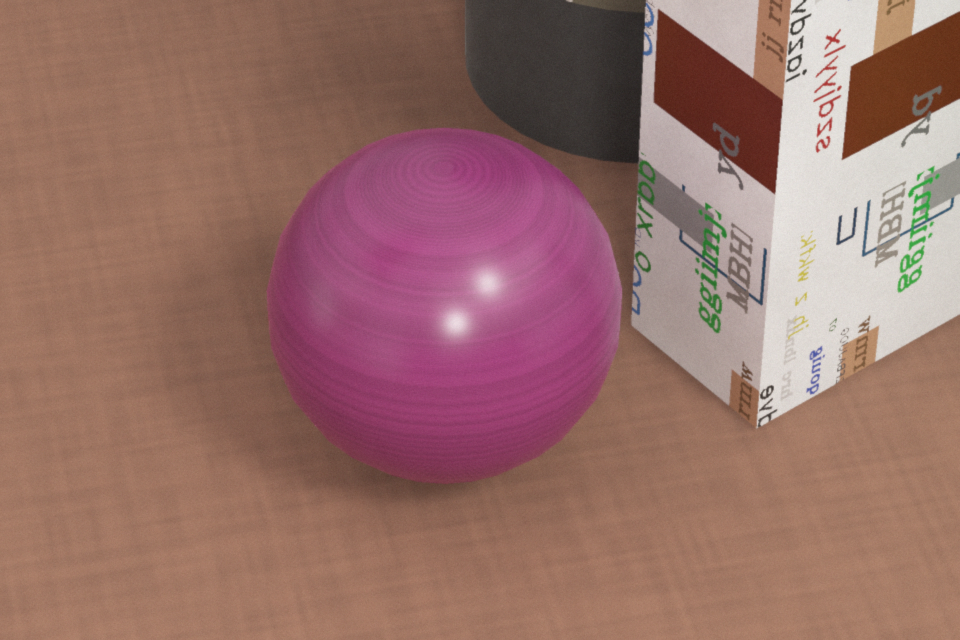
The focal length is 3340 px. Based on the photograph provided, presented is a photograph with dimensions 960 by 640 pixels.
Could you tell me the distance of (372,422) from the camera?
1.990 feet

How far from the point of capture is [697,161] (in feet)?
2.062

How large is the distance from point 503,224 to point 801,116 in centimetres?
5.7

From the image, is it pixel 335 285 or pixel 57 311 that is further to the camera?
pixel 57 311

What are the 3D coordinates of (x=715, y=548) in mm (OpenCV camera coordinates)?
(44, 43, 628)

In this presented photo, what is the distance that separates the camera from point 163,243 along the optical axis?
69.3 centimetres

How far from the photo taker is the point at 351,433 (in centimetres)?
61.3

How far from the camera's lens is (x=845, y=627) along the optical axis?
24.14 inches

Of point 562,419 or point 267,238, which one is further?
point 267,238

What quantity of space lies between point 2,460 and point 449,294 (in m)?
0.105

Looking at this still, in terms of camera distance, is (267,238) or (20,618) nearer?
(20,618)

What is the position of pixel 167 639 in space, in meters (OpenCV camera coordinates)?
(-0.057, 0.058, 0.610)

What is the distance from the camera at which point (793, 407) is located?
656 millimetres

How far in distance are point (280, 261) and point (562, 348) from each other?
0.056m

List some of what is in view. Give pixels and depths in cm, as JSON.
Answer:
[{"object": "ball", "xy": [444, 305], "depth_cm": 59.5}]

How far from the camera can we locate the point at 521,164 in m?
0.613

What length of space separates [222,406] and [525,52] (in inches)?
4.20

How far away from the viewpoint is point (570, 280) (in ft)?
1.985
